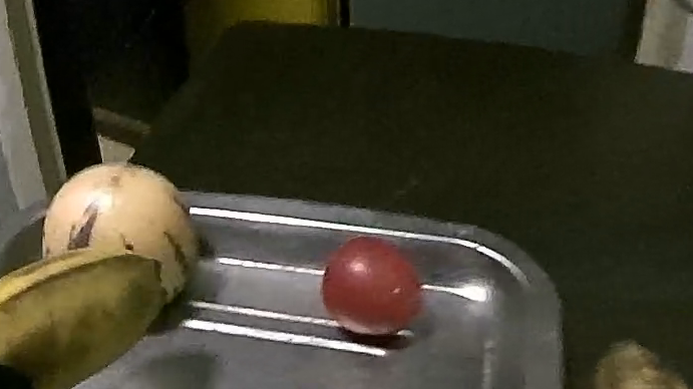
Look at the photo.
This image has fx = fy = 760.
Query: If the arm adds an item to the right end of the row formed by the pale round fruit at pixel (112, 206) and the red fruit at pixel (368, 282), which one does it go next to, the red fruit at pixel (368, 282) or the pale round fruit at pixel (112, 206)?
Result: the red fruit
Query: If we cropped this photo down to only its left half, would the pale round fruit at pixel (112, 206) still be in it?
Result: yes
